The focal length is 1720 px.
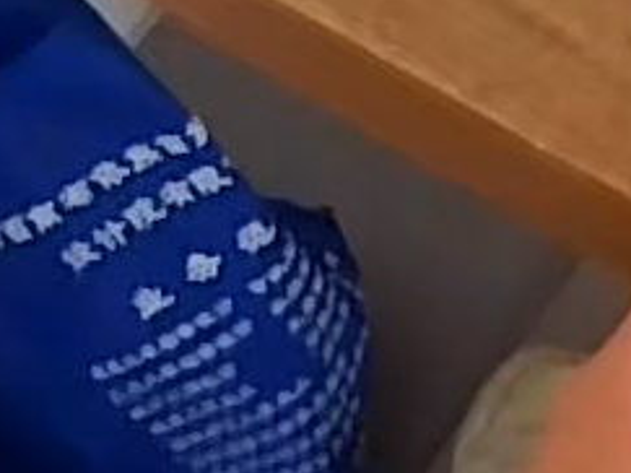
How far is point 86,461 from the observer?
980 mm

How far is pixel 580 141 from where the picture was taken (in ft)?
1.27

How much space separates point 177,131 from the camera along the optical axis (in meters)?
0.83

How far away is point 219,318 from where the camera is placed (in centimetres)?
91.2

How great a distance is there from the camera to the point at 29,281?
0.92 meters

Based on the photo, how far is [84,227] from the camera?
34.75 inches

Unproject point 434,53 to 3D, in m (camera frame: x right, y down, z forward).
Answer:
(0.028, -0.043, 0.398)

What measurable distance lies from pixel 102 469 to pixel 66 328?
0.10 meters

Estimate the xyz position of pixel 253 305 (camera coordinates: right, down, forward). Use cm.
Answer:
(-3.3, 3.6, 91.1)

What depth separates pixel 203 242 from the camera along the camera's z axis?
89.3 centimetres

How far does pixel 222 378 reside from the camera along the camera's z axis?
0.94 metres

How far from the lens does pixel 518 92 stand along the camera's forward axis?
1.291 feet

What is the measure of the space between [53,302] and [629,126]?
1.898ft

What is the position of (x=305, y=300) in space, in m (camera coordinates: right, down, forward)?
(-0.005, 0.034, 0.927)

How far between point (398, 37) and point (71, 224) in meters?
0.50
